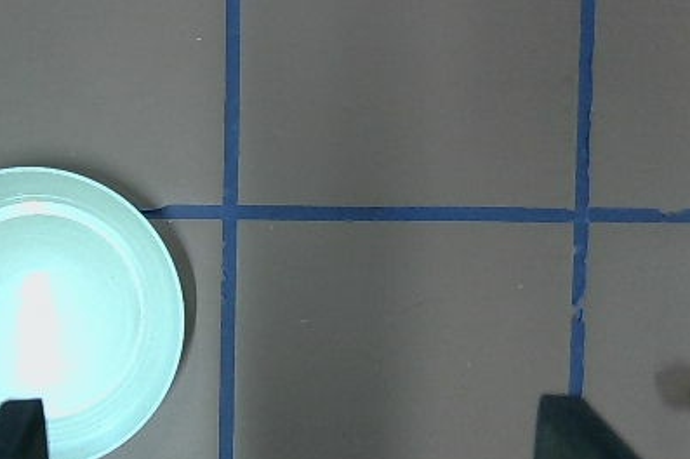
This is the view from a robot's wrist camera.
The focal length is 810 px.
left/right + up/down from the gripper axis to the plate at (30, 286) The gripper should go 15.2 cm left and 8.3 cm down.
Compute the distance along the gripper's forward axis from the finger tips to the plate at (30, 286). Roughly 36.4 cm ahead of the tips.
